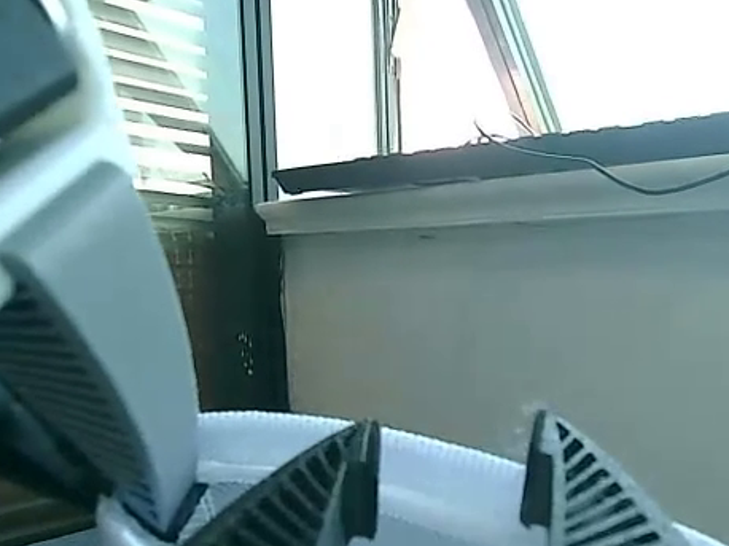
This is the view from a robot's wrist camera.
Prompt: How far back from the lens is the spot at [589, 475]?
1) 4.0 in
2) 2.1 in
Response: 1

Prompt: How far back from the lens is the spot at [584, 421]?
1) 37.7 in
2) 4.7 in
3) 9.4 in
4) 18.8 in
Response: 4

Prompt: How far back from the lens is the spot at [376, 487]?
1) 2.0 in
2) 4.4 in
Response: 2

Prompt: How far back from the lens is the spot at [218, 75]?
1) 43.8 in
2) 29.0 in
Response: 2

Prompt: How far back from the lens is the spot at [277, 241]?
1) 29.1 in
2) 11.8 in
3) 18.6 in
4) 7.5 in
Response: 1

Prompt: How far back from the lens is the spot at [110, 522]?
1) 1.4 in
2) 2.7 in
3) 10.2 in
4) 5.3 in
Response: 4

